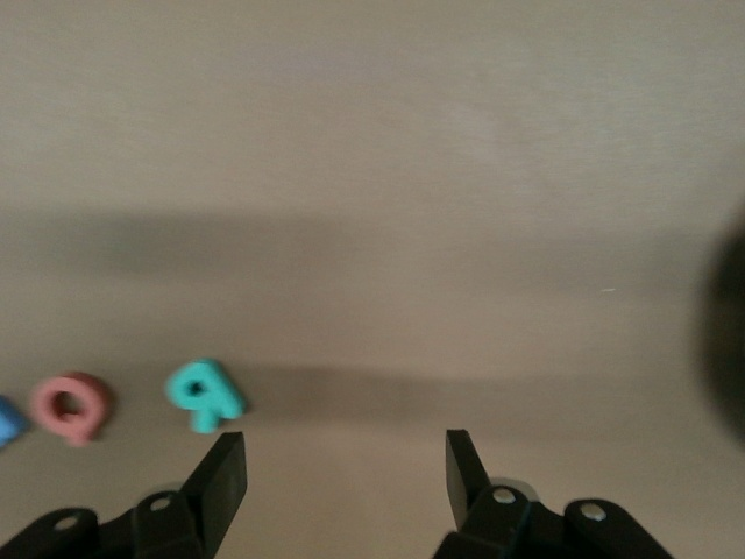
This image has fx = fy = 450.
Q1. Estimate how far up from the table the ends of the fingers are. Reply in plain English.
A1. I'd estimate 68 mm.

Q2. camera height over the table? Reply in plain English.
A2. The camera is at 216 mm.

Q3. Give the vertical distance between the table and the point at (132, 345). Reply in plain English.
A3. Its height is 0 mm.

